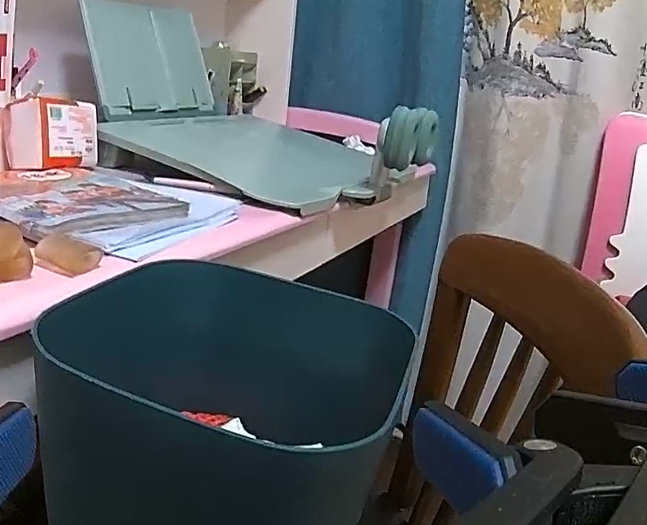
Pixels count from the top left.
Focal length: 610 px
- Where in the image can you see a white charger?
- Not visible
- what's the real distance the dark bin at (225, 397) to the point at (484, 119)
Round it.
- 94 cm
